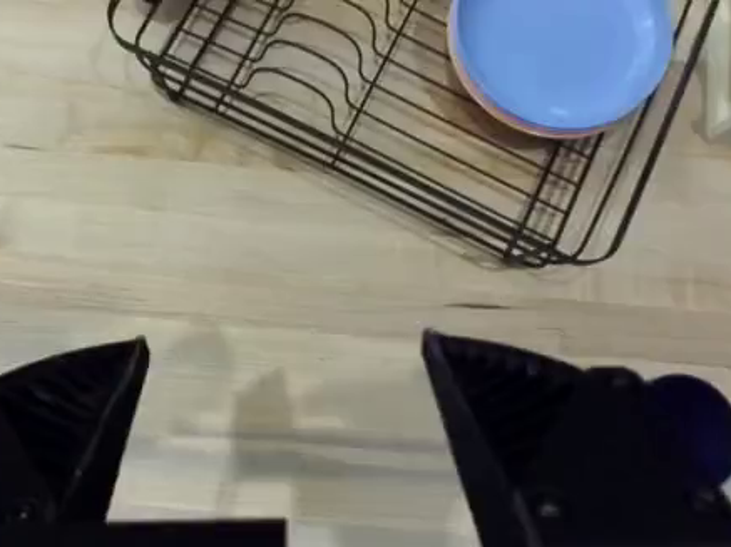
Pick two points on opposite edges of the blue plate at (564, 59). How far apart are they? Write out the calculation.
Real span ~ 16.2 cm
Opposite edges: (462, 65), (668, 65)
Span in the image = 668 - 462 = 206 px
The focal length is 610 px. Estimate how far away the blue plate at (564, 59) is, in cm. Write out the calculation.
Distance from the camera = focal length * real span / span in the image = 610 * 16.2 / 206 = 48.0 cm
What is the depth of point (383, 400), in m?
0.49
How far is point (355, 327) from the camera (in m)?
0.50
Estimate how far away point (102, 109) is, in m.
0.53
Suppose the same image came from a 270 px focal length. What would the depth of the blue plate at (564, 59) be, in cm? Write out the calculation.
Distance from the camera = focal length * real span / span in the image = 270 * 16.2 / 206 = 21.2 cm
